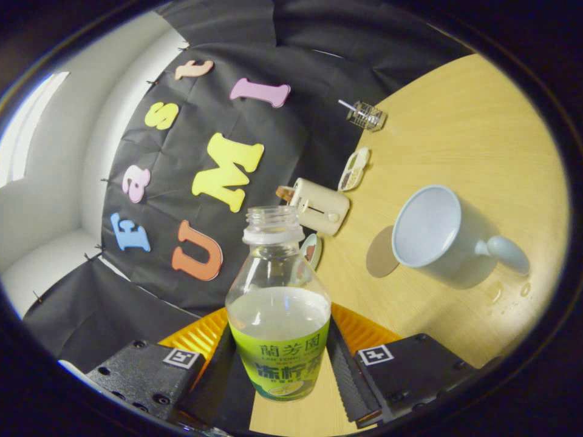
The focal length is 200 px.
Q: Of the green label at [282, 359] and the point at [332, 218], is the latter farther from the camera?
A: Yes.
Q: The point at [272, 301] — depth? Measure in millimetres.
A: 89 mm.
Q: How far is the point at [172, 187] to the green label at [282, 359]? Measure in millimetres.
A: 946 mm.
